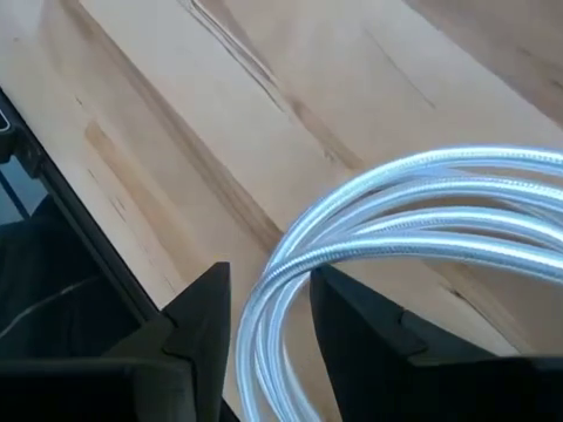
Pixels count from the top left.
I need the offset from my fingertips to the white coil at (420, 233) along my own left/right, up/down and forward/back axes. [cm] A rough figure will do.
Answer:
4 centimeters right, 1 centimeter up, 1 centimeter forward
